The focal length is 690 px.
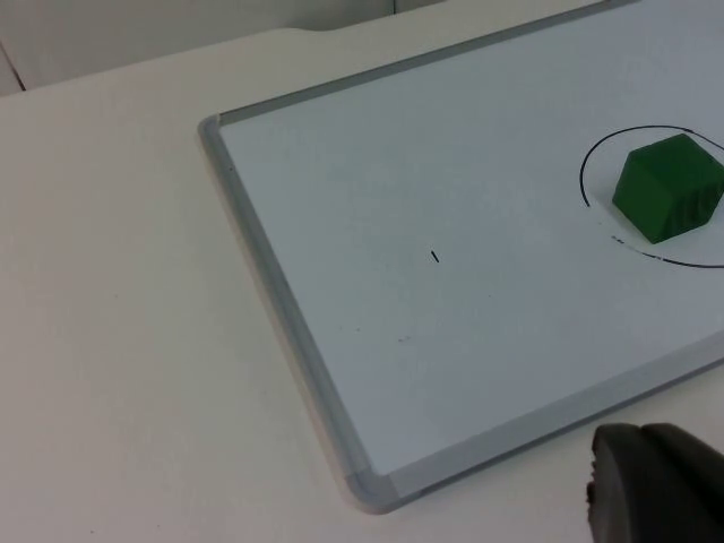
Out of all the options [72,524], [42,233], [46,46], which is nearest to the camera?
[72,524]

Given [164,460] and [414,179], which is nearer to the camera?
[164,460]

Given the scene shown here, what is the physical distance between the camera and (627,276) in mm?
482

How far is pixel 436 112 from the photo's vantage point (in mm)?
610

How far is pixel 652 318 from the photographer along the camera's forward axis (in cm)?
45.9

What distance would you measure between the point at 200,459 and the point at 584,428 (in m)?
0.227

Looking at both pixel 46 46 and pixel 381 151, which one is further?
pixel 46 46

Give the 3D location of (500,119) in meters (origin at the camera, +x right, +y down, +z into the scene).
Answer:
(0.115, -0.141, 0.599)

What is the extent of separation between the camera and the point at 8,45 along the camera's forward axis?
63.7cm

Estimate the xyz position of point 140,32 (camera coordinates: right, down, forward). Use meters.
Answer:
(-0.217, -0.242, 0.673)

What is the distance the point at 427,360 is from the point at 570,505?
120 millimetres

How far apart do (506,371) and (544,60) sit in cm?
35.0

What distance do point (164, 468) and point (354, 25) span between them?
49.7cm

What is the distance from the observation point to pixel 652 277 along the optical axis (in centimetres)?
48.0

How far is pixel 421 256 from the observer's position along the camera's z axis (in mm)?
502

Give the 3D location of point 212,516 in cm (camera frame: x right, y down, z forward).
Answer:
(-8.6, 12.9, 38.8)

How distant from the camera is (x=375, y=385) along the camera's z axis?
0.435m

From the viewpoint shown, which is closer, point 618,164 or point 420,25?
point 618,164

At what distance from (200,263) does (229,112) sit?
0.575ft

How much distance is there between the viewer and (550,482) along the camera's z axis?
39.2 cm

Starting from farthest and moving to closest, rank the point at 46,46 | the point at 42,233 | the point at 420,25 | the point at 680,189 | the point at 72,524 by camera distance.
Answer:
the point at 420,25
the point at 46,46
the point at 42,233
the point at 680,189
the point at 72,524

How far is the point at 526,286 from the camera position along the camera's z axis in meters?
0.480

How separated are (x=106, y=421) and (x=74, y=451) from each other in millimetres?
25
